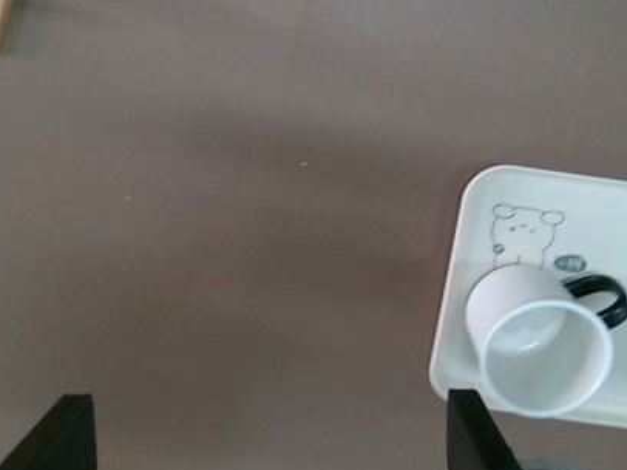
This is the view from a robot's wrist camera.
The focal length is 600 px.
Operator: How far are you from the cup at column 542, row 345? Measure from the fingertips.
Robot: Approximately 417 mm
